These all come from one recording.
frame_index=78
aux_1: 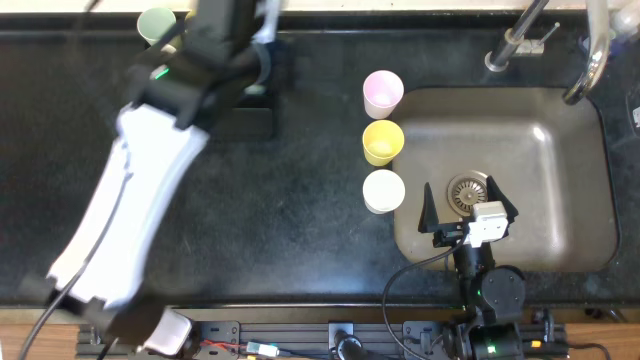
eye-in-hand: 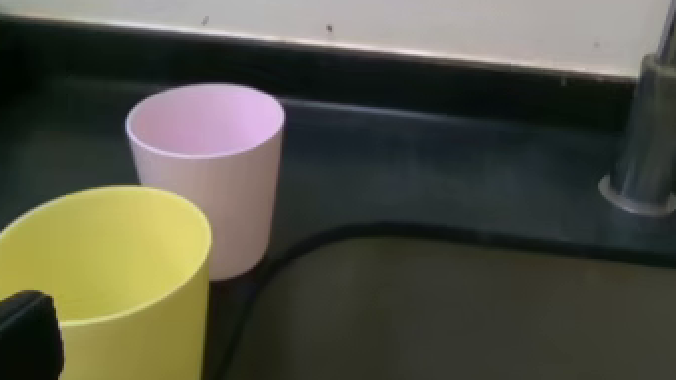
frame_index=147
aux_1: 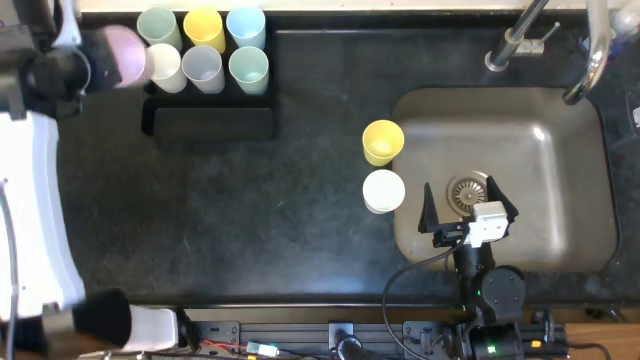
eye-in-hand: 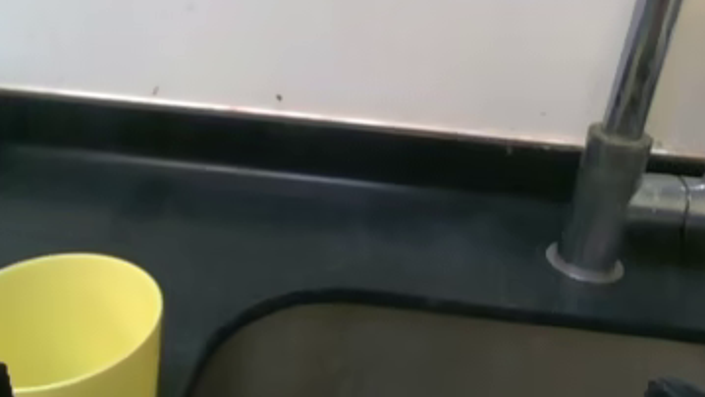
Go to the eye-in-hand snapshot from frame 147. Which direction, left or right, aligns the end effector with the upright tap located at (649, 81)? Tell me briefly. right
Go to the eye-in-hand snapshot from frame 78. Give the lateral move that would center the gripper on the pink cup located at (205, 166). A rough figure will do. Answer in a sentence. It's 8 cm to the left.
